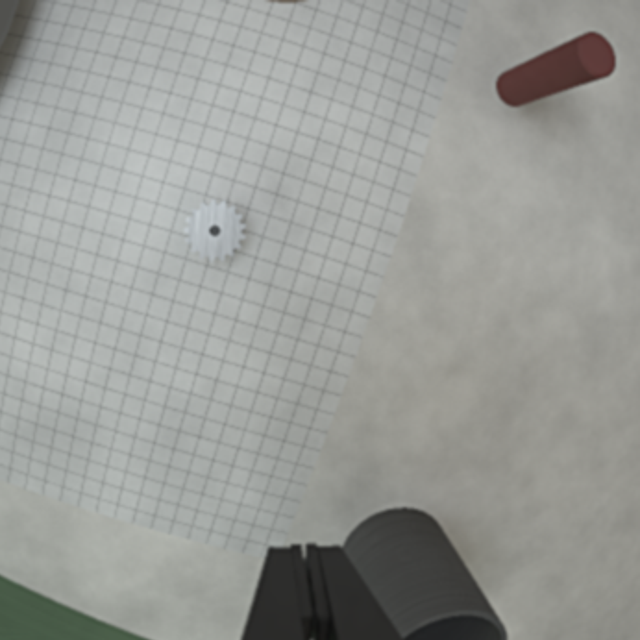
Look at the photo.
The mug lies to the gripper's right.
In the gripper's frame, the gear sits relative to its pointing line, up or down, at 0.050 m up.
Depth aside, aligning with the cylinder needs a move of 0.127 m right and 0.134 m up.
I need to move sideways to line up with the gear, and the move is 0.028 m left.
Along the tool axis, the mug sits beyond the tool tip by 0.116 m.
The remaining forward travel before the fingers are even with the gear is 0.182 m.
